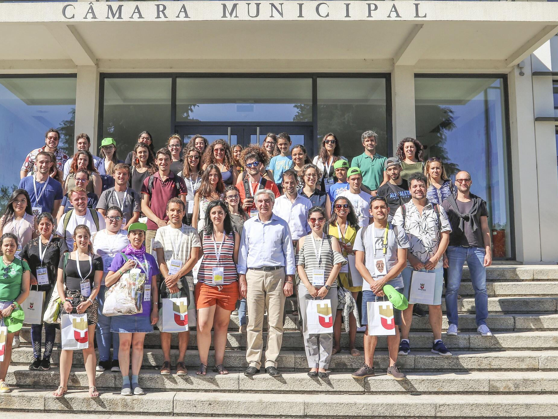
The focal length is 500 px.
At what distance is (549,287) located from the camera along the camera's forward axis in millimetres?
6681

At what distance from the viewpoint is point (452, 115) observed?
931 cm

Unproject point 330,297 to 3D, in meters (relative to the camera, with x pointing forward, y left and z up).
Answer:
(5.00, -0.51, -0.87)

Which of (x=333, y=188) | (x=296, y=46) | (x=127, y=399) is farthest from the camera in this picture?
(x=296, y=46)

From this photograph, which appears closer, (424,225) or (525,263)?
(424,225)

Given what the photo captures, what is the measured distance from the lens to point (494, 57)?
895 centimetres

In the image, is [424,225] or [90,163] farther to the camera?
[90,163]

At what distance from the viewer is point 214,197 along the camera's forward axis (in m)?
5.65

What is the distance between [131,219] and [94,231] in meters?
0.43

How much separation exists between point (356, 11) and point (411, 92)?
7.31 feet

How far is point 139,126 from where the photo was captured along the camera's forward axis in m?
9.01

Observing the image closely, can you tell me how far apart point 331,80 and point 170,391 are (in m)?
6.36

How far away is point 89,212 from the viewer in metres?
5.53

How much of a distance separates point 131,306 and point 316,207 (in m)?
2.05

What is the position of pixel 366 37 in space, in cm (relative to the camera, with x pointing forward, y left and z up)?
(807, -139, 273)

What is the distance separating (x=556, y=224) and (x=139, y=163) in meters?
6.89

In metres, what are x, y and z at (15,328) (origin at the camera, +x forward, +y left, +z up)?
(4.65, 2.49, -1.13)

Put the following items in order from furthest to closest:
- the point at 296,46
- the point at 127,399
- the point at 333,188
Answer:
the point at 296,46 → the point at 333,188 → the point at 127,399

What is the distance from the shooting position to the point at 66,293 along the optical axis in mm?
4716

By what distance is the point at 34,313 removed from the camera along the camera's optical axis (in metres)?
4.89

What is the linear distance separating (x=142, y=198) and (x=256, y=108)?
156 inches

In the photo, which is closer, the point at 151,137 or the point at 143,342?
the point at 143,342

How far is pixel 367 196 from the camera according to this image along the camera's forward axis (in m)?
6.00
